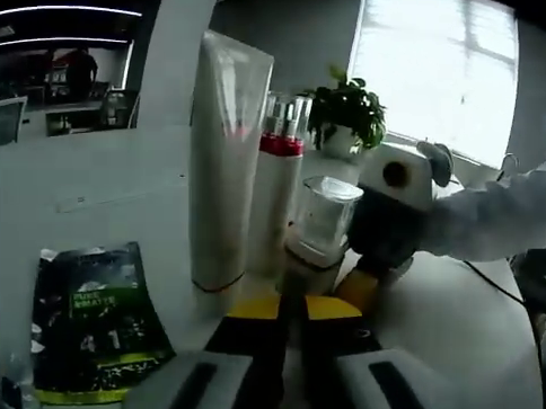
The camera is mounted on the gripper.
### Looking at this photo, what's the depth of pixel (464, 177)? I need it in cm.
163.3 cm.

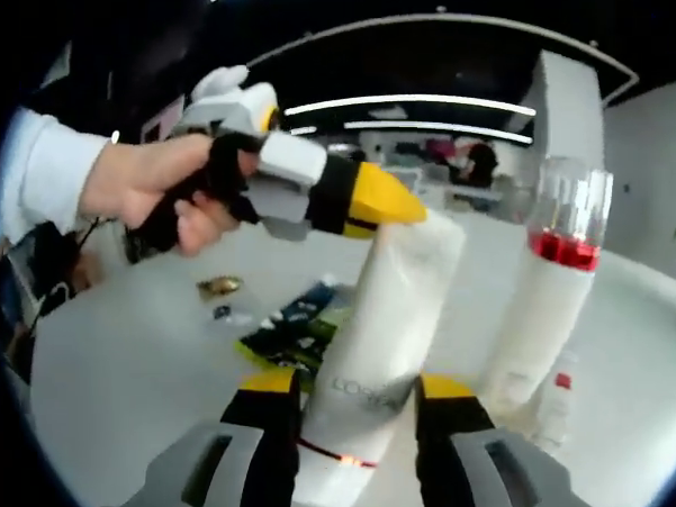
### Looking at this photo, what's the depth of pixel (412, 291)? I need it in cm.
11.2 cm.

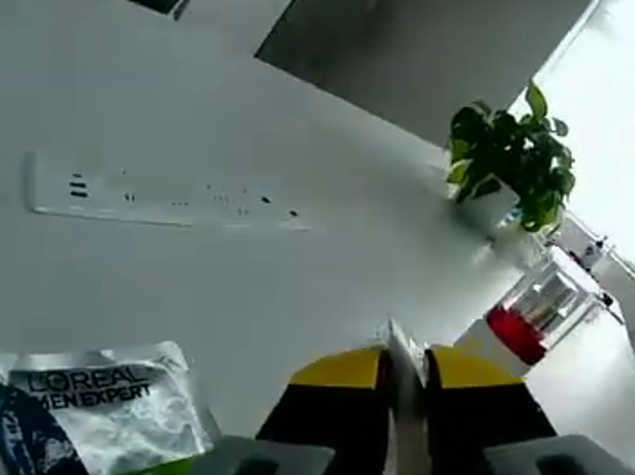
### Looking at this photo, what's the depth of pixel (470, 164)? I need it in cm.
80.7 cm.

